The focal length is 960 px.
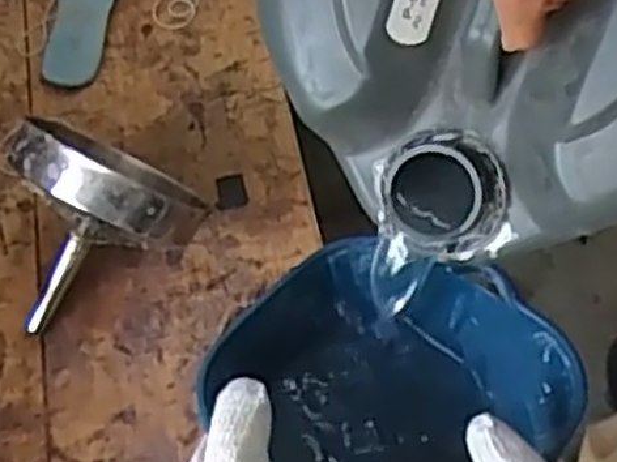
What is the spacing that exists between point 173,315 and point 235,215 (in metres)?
0.103

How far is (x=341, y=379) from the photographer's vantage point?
2.047ft

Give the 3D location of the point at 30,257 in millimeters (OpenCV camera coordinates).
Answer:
(-229, 22, 780)

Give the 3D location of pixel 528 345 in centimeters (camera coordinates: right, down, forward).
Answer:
(12.9, 6.7, 58.1)

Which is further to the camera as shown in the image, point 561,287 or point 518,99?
point 561,287

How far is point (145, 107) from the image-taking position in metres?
0.860

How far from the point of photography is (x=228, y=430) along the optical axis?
0.503 meters

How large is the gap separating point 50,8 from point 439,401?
1.846 ft

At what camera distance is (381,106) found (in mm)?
556

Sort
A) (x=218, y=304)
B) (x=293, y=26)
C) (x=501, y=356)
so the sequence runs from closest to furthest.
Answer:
(x=293, y=26) → (x=501, y=356) → (x=218, y=304)

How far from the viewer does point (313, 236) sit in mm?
789

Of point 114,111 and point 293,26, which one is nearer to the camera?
point 293,26

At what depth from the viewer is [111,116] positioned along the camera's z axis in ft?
2.803

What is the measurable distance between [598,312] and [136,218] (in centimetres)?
109.0

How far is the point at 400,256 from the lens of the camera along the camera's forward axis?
0.563 metres

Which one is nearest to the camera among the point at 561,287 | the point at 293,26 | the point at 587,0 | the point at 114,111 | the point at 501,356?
the point at 587,0

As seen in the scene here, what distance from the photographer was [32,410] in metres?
0.708

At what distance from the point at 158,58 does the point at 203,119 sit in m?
0.091

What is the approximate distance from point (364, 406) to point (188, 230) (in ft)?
0.633

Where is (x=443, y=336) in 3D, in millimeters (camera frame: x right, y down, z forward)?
(86, 67, 627)

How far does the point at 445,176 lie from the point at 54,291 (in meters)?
0.344

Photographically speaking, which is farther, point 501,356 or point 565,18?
point 501,356

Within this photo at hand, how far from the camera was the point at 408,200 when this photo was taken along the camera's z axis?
554 mm
